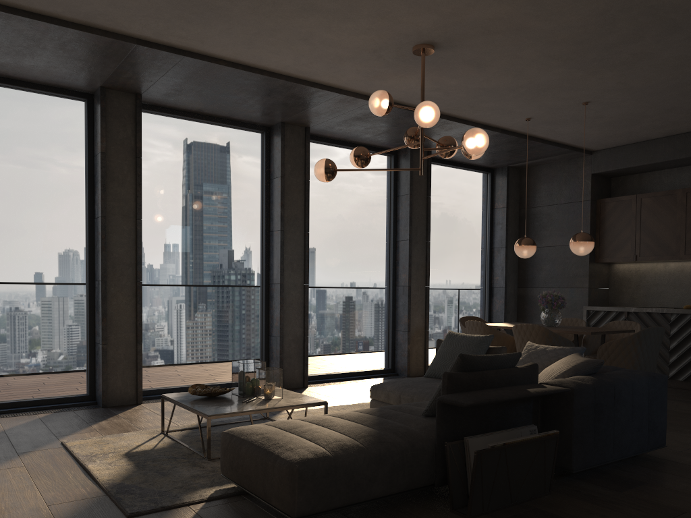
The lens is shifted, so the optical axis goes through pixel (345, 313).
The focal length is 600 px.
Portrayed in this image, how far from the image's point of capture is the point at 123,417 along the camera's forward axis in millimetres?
5247

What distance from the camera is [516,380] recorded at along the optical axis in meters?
3.53

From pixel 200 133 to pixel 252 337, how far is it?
2307mm

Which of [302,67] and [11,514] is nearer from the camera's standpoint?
[11,514]

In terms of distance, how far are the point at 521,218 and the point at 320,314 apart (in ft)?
12.2

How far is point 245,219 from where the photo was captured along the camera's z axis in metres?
6.75

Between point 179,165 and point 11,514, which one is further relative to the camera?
point 179,165

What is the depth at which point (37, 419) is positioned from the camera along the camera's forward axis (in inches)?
202

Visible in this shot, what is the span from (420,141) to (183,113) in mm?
2851

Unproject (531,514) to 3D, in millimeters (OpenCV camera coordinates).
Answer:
(946, 1025, 3033)

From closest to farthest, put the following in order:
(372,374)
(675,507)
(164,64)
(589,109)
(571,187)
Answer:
1. (675,507)
2. (164,64)
3. (589,109)
4. (372,374)
5. (571,187)

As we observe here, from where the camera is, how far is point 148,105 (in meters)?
6.04

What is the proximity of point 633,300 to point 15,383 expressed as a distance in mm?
7508

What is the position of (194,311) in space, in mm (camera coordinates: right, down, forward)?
(-1631, -18, 6445)

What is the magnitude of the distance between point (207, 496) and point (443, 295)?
5933 mm

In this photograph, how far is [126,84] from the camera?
18.0 ft

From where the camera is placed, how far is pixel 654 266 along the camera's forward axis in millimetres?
7899

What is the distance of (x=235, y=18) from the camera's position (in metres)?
4.23

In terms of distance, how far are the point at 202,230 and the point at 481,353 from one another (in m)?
3.32

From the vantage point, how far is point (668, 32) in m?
4.39

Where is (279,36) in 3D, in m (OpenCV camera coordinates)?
(-0.50, -2.10, 4.53)

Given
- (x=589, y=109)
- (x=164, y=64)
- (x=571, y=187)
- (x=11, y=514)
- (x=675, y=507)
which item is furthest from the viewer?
(x=571, y=187)

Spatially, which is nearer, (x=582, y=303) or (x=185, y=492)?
(x=185, y=492)
